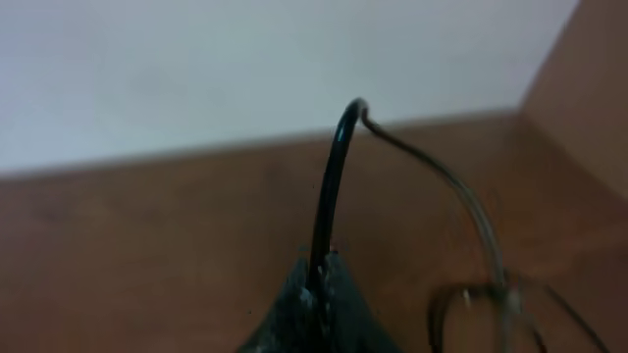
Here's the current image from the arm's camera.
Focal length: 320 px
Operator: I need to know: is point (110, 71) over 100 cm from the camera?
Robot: Nope.
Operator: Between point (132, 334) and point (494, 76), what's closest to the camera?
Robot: Point (132, 334), by the look of it.
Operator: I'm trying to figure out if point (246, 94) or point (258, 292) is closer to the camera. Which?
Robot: Going with point (258, 292).
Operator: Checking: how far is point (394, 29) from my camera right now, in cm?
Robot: Roughly 51.0 cm.
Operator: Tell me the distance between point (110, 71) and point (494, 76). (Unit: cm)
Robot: That's roughly 66.9 cm.
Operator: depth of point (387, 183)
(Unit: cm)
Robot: Depth: 52.8 cm.
